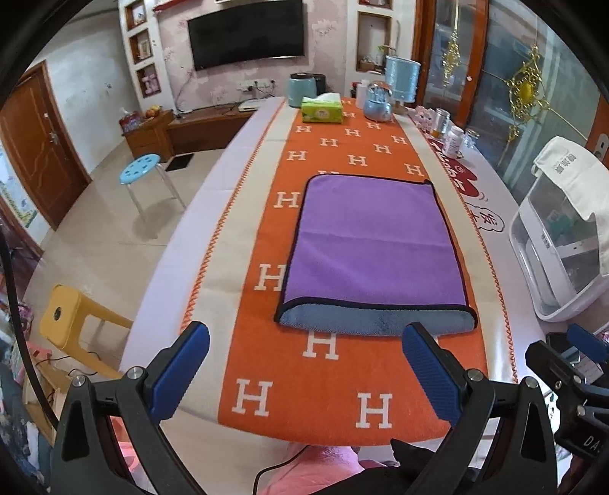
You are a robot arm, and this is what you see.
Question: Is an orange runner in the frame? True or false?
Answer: True

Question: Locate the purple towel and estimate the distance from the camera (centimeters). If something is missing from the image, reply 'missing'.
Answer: (371,243), 37.3cm

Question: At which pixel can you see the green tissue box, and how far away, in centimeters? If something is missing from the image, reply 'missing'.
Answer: (322,109), 63.6cm

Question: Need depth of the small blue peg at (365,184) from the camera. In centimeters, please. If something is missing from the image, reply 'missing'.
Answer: missing

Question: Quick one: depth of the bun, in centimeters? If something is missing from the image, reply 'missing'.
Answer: missing

